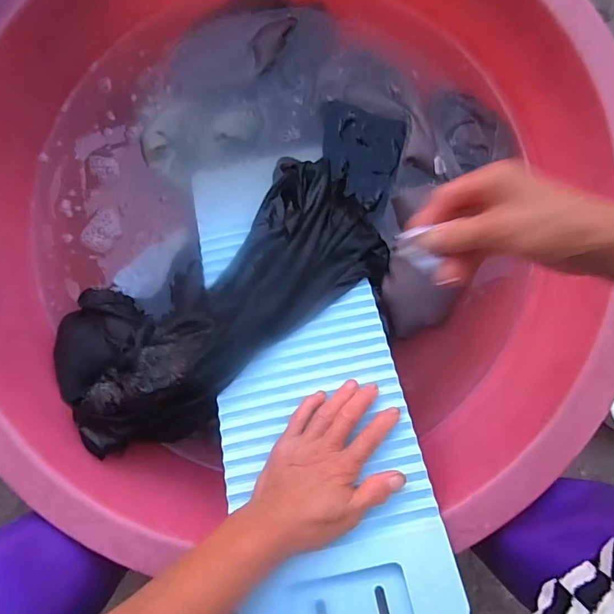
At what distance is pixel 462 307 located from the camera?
1.932 feet

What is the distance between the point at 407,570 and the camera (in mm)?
352

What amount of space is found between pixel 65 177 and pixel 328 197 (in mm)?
315

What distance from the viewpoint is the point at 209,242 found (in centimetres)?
50.7

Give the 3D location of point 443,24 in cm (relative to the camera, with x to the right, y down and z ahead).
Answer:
(15.7, -32.5, 49.0)

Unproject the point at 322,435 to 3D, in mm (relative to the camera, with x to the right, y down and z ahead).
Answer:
(13, 113, 379)

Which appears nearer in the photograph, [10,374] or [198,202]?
[10,374]

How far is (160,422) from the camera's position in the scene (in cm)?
43.6

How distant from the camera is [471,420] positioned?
18.30 inches

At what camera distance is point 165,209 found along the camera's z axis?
1.680ft

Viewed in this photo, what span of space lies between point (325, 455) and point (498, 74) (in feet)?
1.47

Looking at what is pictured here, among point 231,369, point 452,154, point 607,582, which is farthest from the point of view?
point 452,154

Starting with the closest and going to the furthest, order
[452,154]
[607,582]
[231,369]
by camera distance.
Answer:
[607,582] → [231,369] → [452,154]

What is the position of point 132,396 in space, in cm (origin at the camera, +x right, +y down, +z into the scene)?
(-16.2, 8.3, 39.8)

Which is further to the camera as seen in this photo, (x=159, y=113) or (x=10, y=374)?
(x=159, y=113)

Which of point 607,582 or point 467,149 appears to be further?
point 467,149

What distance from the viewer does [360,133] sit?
50.5 centimetres

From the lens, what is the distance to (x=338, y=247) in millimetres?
470

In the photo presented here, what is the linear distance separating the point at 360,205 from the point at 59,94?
1.247ft

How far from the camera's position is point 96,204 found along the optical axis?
50.9 centimetres

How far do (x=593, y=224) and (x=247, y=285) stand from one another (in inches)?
12.15

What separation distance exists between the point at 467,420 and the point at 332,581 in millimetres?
217

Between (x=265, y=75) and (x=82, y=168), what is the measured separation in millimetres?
246
